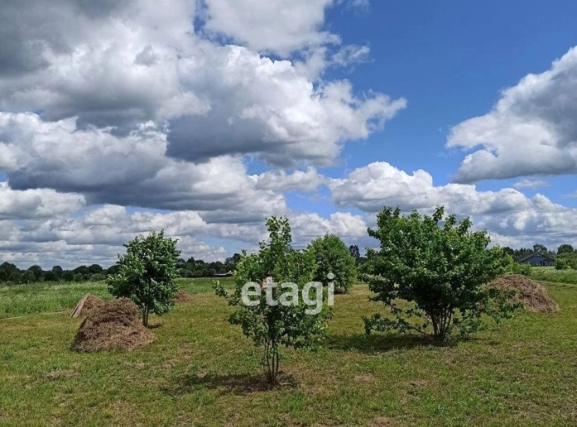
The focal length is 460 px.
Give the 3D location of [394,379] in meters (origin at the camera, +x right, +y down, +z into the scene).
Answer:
(2.83, 4.42, 12.27)

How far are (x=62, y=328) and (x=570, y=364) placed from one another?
76.5ft

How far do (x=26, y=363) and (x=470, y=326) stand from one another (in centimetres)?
1577

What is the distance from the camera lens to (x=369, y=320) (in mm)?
17000

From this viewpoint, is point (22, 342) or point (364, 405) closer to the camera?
point (364, 405)

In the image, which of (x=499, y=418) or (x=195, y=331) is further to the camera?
(x=195, y=331)

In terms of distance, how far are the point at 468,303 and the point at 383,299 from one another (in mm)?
2983

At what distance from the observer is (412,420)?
30.4ft

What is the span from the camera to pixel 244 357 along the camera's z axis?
1550 cm

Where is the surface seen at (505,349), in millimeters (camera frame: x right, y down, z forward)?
(7330, 4605, 15539)

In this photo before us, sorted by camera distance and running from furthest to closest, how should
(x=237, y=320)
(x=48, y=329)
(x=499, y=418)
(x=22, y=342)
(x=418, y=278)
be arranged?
(x=48, y=329), (x=22, y=342), (x=418, y=278), (x=237, y=320), (x=499, y=418)

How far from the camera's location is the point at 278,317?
37.9 feet

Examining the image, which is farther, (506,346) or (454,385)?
(506,346)

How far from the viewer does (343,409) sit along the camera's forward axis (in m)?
9.94

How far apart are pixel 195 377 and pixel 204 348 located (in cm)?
454

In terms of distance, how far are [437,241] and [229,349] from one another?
867cm

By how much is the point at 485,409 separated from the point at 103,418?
820cm

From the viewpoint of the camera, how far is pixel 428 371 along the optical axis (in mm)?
12922

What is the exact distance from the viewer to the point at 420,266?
16000mm

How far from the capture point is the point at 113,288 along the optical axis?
23.4 metres

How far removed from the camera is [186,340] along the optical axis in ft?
64.1

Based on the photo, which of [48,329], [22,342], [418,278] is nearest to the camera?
[418,278]

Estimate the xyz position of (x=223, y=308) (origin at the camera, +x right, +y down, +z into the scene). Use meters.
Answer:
(-4.84, 7.03, 34.09)
